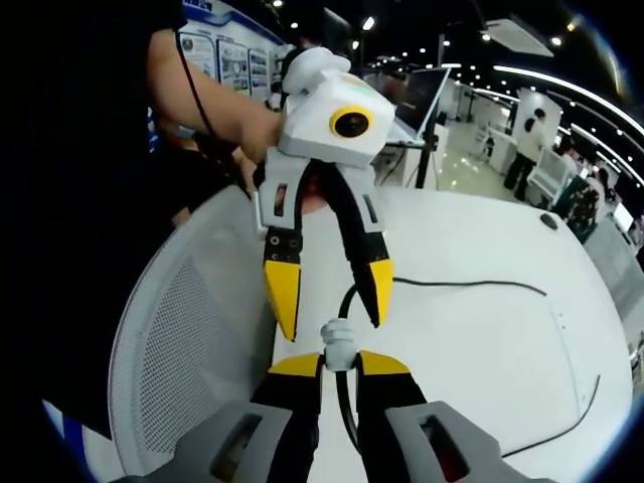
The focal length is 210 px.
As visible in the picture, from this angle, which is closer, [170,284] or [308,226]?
[170,284]

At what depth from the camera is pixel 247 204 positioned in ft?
1.052

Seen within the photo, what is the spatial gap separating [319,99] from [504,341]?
1.362ft

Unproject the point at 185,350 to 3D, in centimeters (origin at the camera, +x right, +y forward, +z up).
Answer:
(-16.6, 18.1, -11.5)

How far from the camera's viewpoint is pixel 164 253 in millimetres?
194

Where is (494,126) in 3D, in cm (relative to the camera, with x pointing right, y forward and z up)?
(361.3, 306.2, 274.7)

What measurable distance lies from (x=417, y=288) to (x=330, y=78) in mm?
327

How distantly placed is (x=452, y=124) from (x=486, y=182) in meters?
2.647

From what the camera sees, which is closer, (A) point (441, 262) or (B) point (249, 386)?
(B) point (249, 386)

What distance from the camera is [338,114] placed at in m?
0.110

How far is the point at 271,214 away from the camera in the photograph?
0.133m

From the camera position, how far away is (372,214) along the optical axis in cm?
15.9

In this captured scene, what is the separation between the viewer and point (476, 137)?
3.243m

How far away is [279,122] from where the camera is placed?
158 mm

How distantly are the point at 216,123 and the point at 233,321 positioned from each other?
25.4 cm

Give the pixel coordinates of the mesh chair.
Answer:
[192, 332]

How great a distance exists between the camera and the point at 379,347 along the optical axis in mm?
267

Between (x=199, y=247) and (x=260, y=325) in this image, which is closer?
(x=199, y=247)
